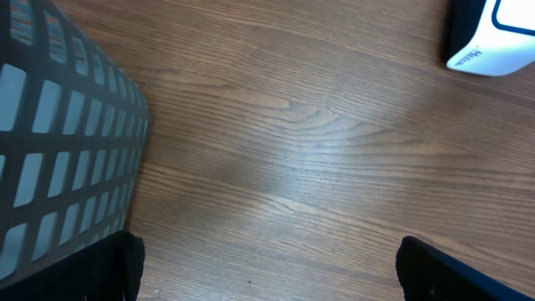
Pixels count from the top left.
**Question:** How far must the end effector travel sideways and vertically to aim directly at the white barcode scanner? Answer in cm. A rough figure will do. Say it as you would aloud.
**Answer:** right twenty-five centimetres, up four centimetres

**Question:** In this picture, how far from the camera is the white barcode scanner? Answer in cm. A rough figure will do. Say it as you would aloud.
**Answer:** thirty-one centimetres

